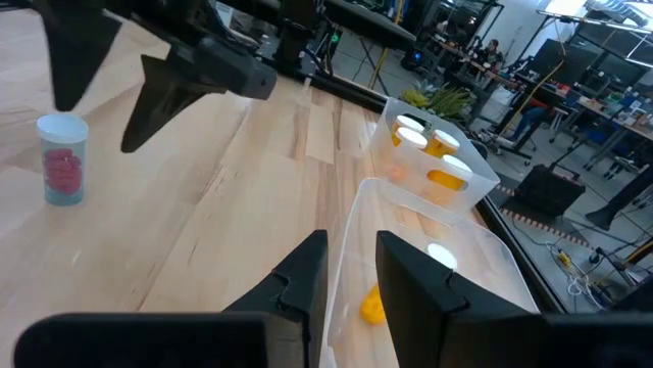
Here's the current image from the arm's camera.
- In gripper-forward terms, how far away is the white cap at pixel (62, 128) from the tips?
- Approx. 0.116 metres.
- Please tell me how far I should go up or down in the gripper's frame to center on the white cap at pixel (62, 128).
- A correction of 0.016 metres up.
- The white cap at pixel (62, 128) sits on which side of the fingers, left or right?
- Left, judging by the image.
